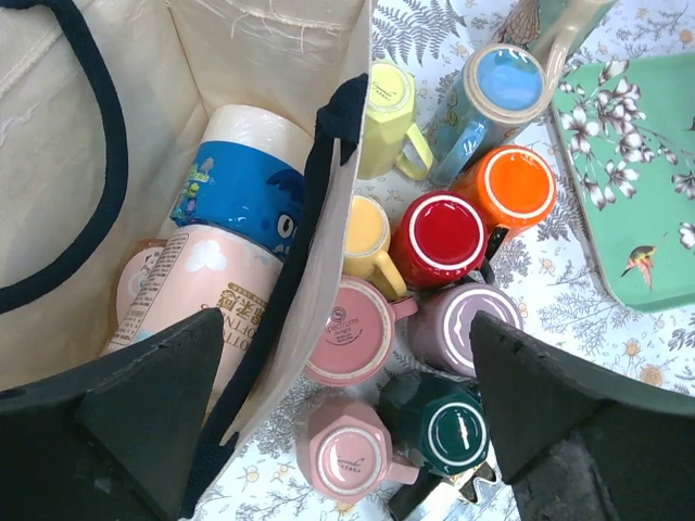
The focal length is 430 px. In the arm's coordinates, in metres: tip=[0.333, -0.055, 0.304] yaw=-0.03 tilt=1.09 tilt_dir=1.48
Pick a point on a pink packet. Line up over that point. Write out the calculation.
Pink packet: pixel (207, 294)
Spot straight below the gripper: (326, 334)
Gap right in the image ~ -0.078 m
Gap up in the image ~ 0.030 m
Image right, in the arm's axes = (cos(yaw), sin(yaw)) = (cos(-0.03), sin(-0.03)) = (1.000, -0.030)
Image up, in the arm's axes = (-sin(yaw), cos(yaw)) = (0.030, 1.000)
Move = gap right * image right + gap up * image up = -0.078 * (1.000, -0.030) + 0.030 * (0.030, 1.000) = (-0.077, 0.032) m
New position = tip + move = (0.333, -0.055) + (-0.077, 0.032) = (0.256, -0.023) m
Length of the move = sqrt((-0.077)**2 + 0.032**2) = 0.083 m
Lined up before the move (within 0.02 m)? 0.083 >= 0.02, so no
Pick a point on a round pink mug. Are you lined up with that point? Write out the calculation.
Round pink mug: pixel (348, 331)
Spot straight below the gripper: (326, 334)
Gap right in the image ~ 0.023 m
Gap up in the image ~ 0.008 m
Image right, in the arm's axes = (cos(yaw), sin(yaw)) = (cos(-0.03), sin(-0.03)) = (1.000, -0.030)
Image up, in the arm's axes = (-sin(yaw), cos(yaw)) = (0.030, 1.000)
Move = gap right * image right + gap up * image up = 0.023 * (1.000, -0.030) + 0.008 * (0.030, 1.000) = (0.023, 0.007) m
New position = tip + move = (0.333, -0.055) + (0.023, 0.007) = (0.356, -0.048) m
Length of the move = sqrt(0.023**2 + 0.007**2) = 0.024 m
Lined up (within 0.02 m)? 0.024 >= 0.02, so no
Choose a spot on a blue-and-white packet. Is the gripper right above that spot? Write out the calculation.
Blue-and-white packet: pixel (254, 173)
Spot straight below the gripper: (326, 334)
Gap right in the image ~ -0.054 m
Gap up in the image ~ 0.134 m
Image right, in the arm's axes = (cos(yaw), sin(yaw)) = (cos(-0.03), sin(-0.03)) = (1.000, -0.030)
Image up, in the arm's axes = (-sin(yaw), cos(yaw)) = (0.030, 1.000)
Move = gap right * image right + gap up * image up = -0.054 * (1.000, -0.030) + 0.134 * (0.030, 1.000) = (-0.050, 0.136) m
New position = tip + move = (0.333, -0.055) + (-0.050, 0.136) = (0.283, 0.081) m
Length of the move = sqrt((-0.050)**2 + 0.136**2) = 0.145 m
Lined up (within 0.02 m)? 0.145 >= 0.02, so no
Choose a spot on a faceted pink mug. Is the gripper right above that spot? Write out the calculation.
Faceted pink mug: pixel (348, 454)
Spot straight below the gripper: (326, 334)
Gap right in the image ~ 0.024 m
Gap up in the image ~ -0.081 m
Image right, in the arm's axes = (cos(yaw), sin(yaw)) = (cos(-0.03), sin(-0.03)) = (1.000, -0.030)
Image up, in the arm's axes = (-sin(yaw), cos(yaw)) = (0.030, 1.000)
Move = gap right * image right + gap up * image up = 0.024 * (1.000, -0.030) + (-0.081) * (0.030, 1.000) = (0.022, -0.082) m
New position = tip + move = (0.333, -0.055) + (0.022, -0.082) = (0.355, -0.137) m
Length of the move = sqrt(0.022**2 + (-0.082)**2) = 0.085 m
Lined up (within 0.02 m)? 0.085 >= 0.02, so no
